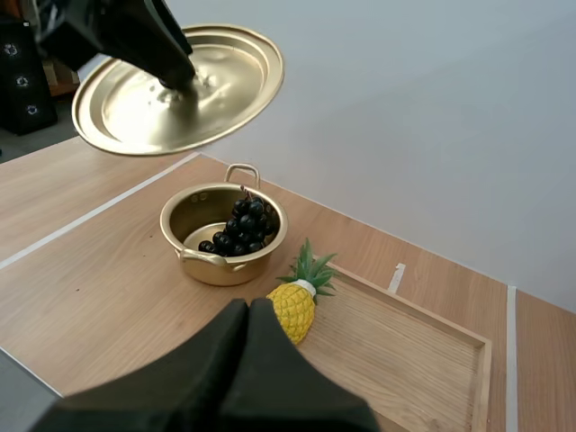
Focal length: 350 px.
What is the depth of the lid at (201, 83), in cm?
27.5
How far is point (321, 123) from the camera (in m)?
0.55
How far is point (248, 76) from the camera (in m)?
0.29
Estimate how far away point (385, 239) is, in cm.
58.8
